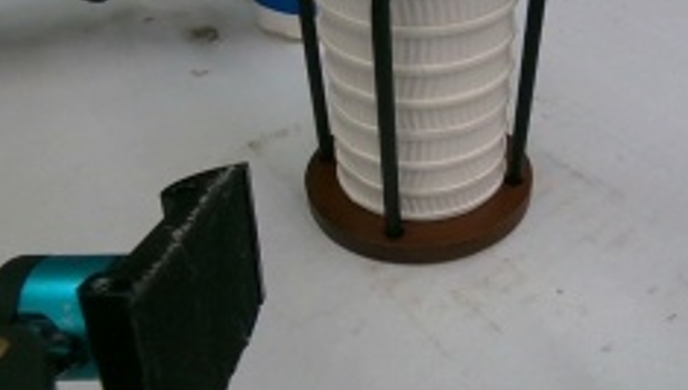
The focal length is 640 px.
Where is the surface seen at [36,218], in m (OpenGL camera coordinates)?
(-0.142, -0.012, -0.318)

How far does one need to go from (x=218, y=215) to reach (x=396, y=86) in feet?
0.489

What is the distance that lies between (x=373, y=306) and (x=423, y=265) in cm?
3.0

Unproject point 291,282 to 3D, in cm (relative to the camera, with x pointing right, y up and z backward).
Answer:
(-2.1, -3.7, -26.7)

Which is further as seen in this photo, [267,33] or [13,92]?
[267,33]

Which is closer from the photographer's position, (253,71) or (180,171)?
(180,171)

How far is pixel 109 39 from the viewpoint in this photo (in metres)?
0.465

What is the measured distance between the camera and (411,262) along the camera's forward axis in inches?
10.48

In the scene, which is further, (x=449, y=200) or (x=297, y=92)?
(x=297, y=92)

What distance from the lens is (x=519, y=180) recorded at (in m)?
0.283

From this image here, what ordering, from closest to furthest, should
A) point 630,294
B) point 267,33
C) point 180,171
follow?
1. point 630,294
2. point 180,171
3. point 267,33

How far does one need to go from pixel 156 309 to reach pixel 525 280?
204 mm

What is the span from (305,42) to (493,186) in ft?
0.331

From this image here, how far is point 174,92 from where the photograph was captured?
400 mm

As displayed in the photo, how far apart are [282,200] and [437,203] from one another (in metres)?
0.081

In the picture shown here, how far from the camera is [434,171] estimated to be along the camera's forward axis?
0.256 meters

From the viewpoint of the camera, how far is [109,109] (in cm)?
39.0

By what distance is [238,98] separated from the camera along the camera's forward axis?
390 mm

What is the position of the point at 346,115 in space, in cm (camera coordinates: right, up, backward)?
(0.2, 3.1, -25.9)

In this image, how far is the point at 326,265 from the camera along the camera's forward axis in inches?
10.76

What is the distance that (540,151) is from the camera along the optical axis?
1.060 ft

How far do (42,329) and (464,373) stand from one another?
170 millimetres

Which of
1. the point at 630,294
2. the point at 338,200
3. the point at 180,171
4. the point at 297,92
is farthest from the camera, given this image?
the point at 297,92
